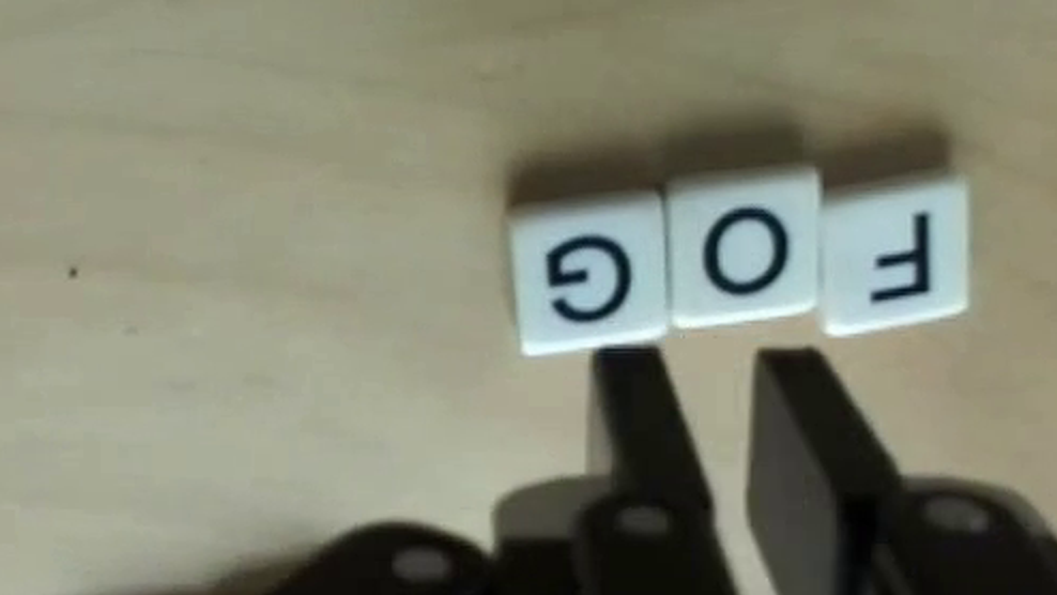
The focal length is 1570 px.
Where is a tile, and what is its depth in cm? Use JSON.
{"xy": [591, 238], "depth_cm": 18.9}
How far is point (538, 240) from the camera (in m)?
0.189
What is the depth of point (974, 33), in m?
0.187
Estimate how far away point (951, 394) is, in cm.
20.7
